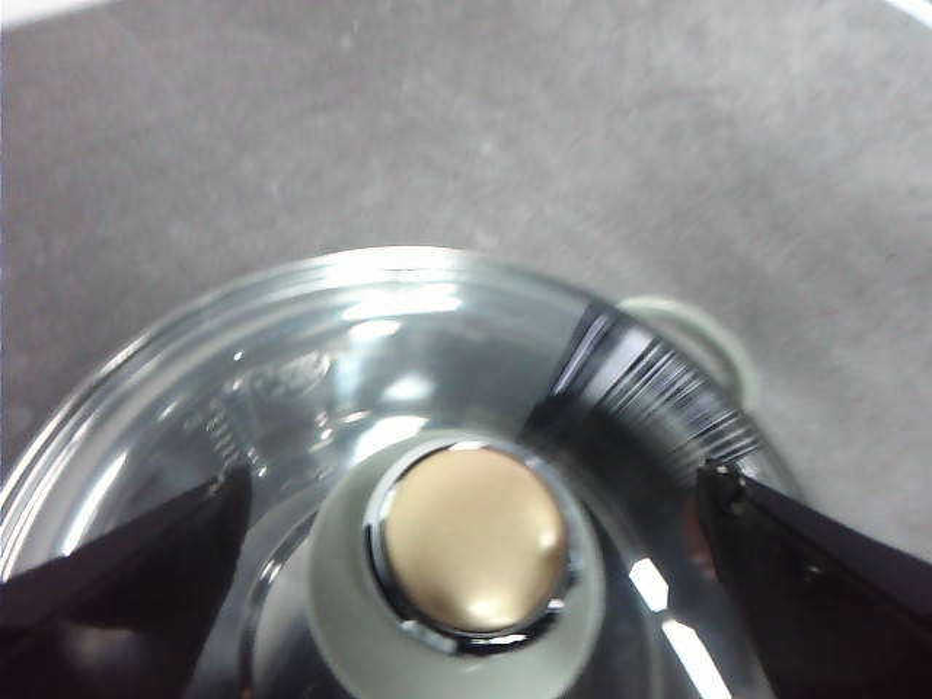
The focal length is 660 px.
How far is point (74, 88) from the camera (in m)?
0.469
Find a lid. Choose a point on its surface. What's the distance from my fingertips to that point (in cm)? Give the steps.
Where the fingertips would meet: at (476, 483), depth ≈ 13.3 cm
Lid: at (471, 444), depth ≈ 15.7 cm
Ahead = object depth - fingertip depth = 15.7 - 13.3 = 2.4 cm
Right of the fingertips ≈ -0.1 cm
Down from the fingertips ≈ -0.4 cm
Total distance = √(ahead² + right² + down²) = √(2.4² + (-0.1)² + (-0.4)²) = 2.4 cm
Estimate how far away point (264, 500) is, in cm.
25.6
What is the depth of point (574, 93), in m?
0.559
